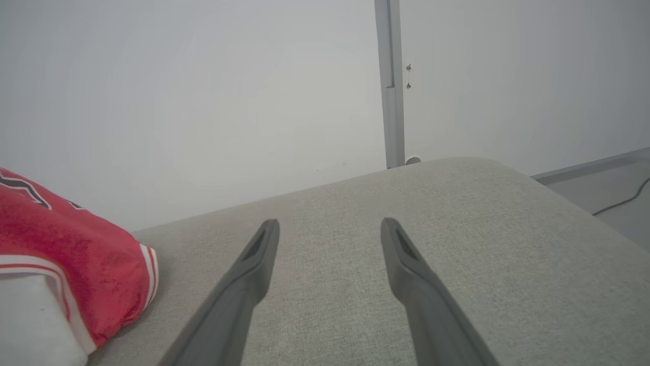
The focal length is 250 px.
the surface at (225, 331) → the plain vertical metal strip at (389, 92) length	24 inches
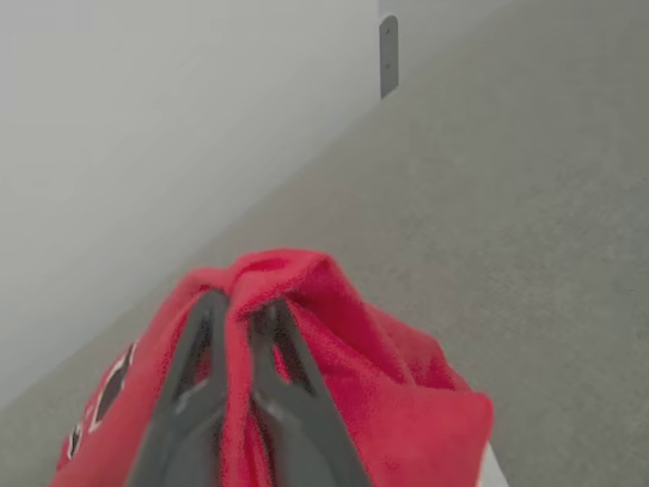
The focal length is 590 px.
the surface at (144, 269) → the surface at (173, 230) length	2 inches
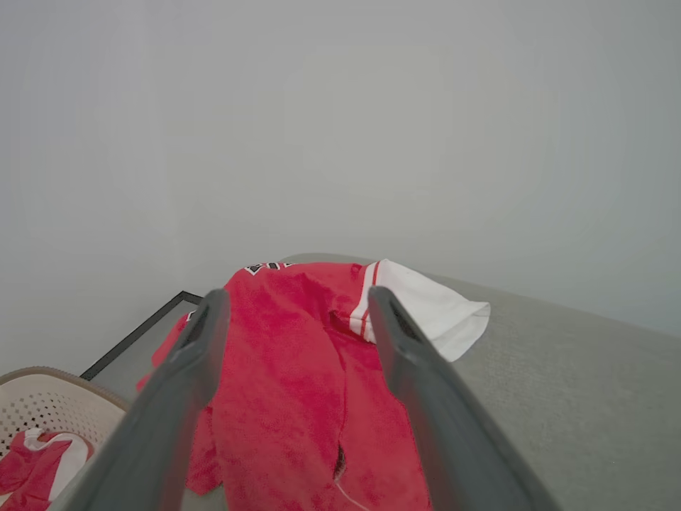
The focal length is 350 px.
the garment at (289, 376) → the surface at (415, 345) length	7 inches
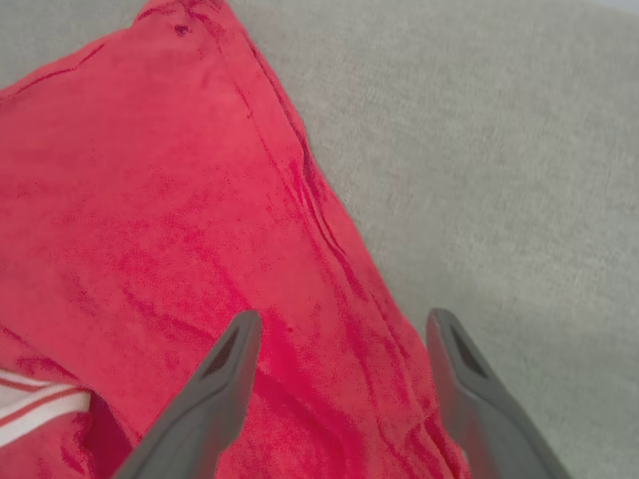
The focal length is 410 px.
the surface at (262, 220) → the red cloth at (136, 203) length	3 inches
